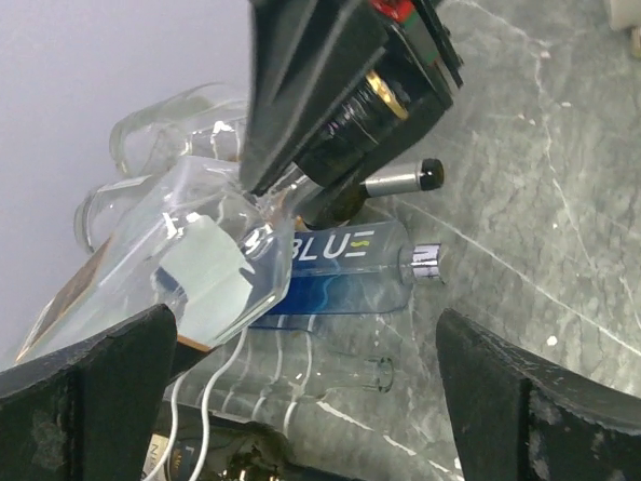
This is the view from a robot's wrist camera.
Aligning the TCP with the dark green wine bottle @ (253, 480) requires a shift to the left.
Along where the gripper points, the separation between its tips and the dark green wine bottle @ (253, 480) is 12 millimetres.
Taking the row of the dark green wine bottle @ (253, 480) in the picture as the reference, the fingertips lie above it.
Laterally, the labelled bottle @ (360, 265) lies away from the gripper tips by 34 millimetres to the right.
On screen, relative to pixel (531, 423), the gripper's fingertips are higher.
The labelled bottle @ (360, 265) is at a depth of 374 millimetres.
